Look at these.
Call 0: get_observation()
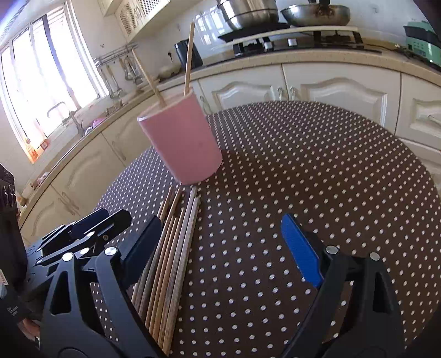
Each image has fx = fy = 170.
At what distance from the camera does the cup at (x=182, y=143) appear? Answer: 0.20 meters.
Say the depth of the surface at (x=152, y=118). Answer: 0.17 meters.
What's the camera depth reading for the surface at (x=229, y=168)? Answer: 0.23 meters.
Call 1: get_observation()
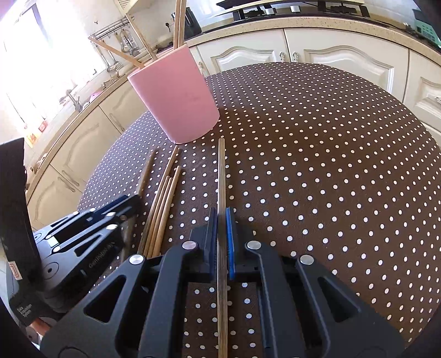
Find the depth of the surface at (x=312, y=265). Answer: 0.06 meters.
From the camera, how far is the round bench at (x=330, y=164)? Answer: 0.12 meters.
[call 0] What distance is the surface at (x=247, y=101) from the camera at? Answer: 0.66 meters.
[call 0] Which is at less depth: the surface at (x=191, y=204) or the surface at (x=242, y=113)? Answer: The surface at (x=191, y=204).
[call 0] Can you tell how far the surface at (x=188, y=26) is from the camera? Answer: 1.04 meters.
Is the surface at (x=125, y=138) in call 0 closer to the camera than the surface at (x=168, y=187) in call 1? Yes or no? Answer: No.
